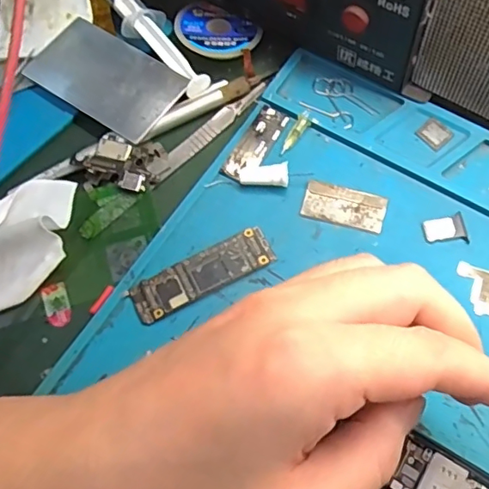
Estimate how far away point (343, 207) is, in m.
0.25
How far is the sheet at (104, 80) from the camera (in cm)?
27.6
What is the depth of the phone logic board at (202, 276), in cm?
24.1
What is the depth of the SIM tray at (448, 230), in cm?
24.8
